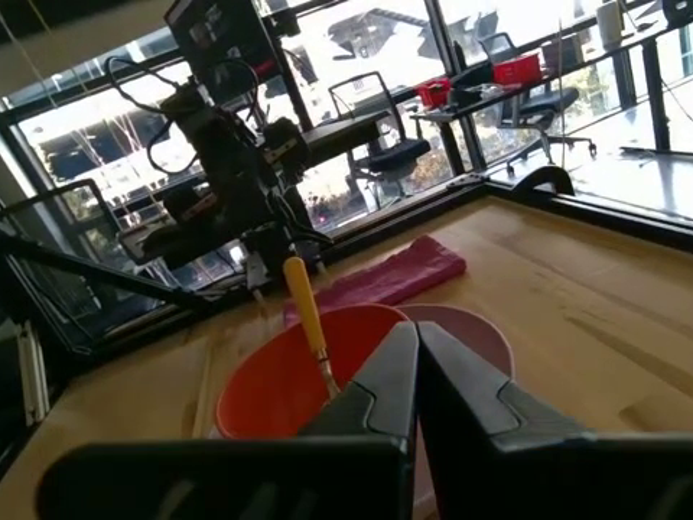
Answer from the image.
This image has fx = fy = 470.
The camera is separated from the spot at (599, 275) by 44.4 centimetres.
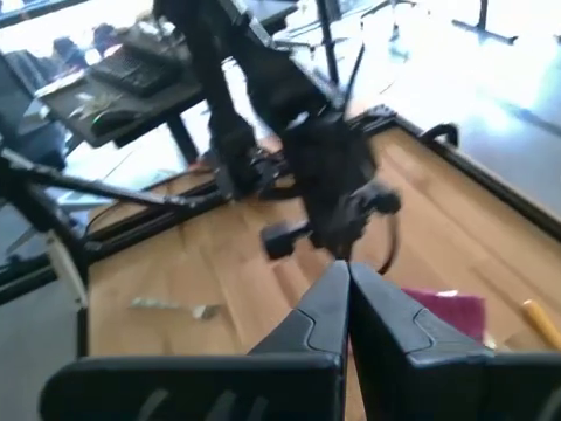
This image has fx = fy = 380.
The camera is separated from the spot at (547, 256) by 53.9 centimetres.
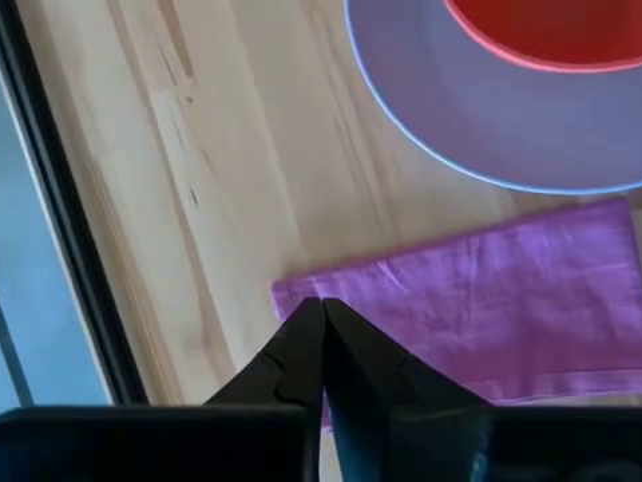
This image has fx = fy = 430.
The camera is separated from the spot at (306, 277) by 31.5 centimetres.
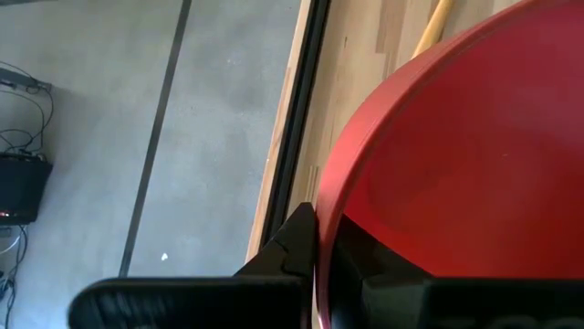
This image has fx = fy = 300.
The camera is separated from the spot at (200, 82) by 164.4 centimetres.
